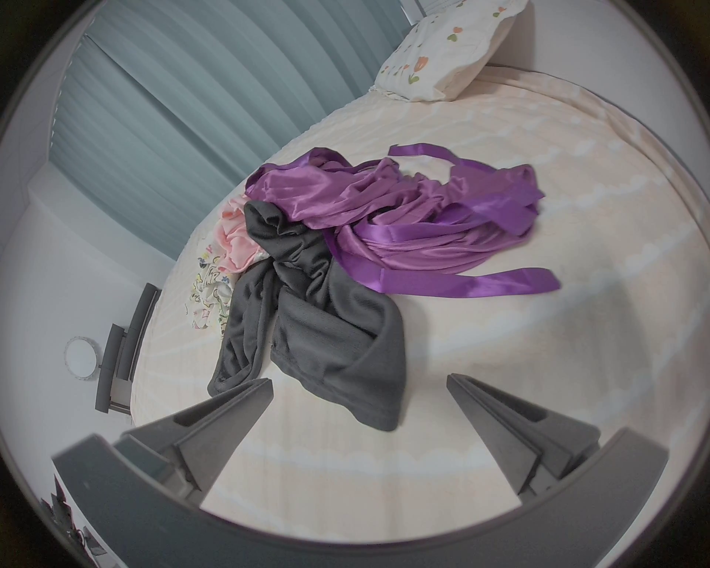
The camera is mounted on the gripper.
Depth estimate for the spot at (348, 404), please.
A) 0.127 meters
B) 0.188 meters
A
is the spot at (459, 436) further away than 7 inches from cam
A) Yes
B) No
B
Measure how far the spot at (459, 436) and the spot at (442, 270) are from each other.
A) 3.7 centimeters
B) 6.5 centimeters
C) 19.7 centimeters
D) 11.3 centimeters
D
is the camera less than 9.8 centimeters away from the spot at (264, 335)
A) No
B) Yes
A
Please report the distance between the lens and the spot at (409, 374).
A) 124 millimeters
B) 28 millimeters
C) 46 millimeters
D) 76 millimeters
A
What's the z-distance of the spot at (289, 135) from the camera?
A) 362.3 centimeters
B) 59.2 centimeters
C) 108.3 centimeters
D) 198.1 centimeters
C
